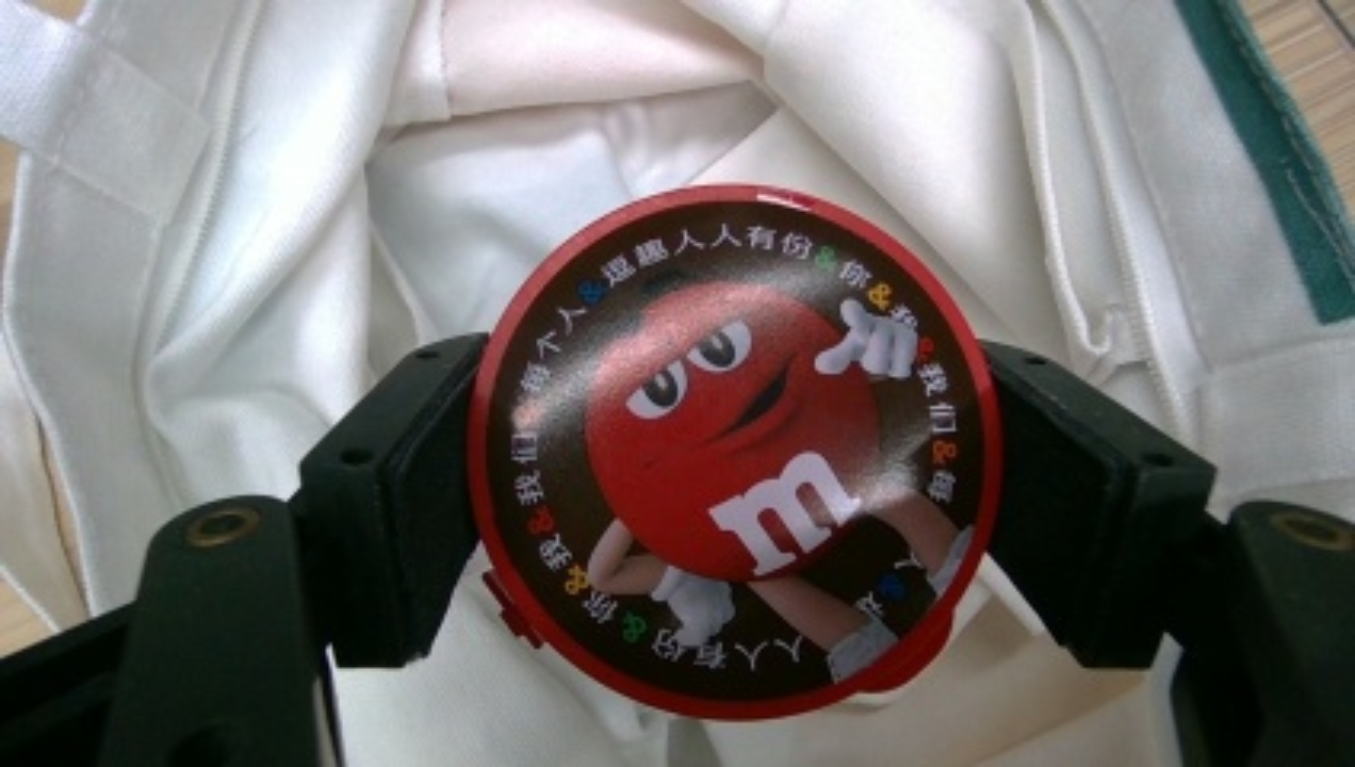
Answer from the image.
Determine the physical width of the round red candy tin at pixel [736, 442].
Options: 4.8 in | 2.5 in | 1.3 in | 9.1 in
2.5 in
